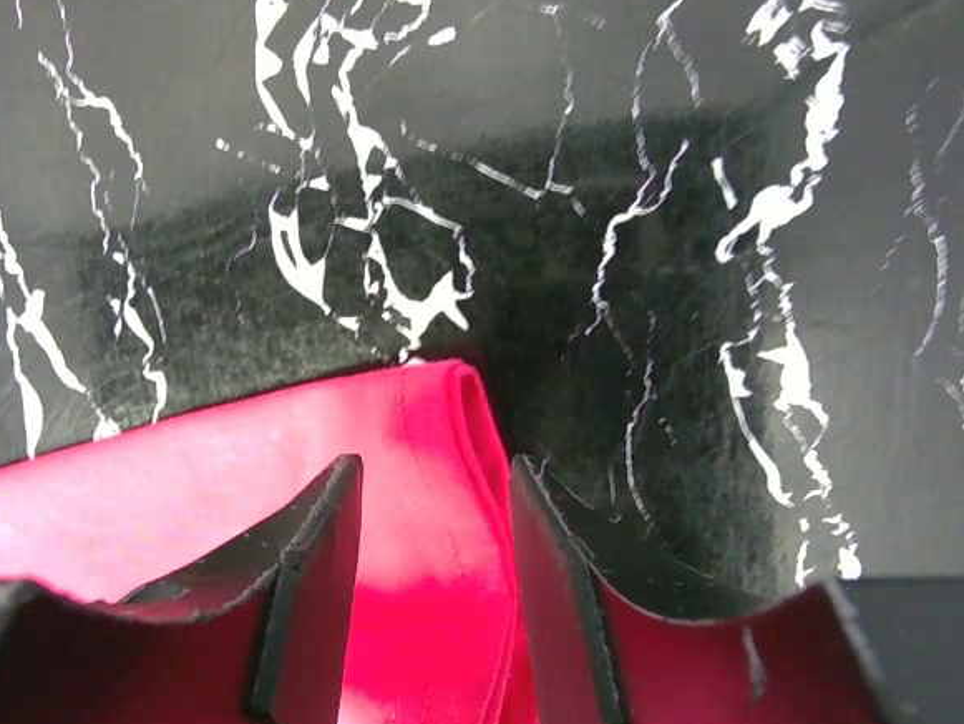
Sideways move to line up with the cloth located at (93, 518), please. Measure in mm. Close to 100 mm left.
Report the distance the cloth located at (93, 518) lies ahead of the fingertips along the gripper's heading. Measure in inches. Roughly 0.4 in ahead of the tips.
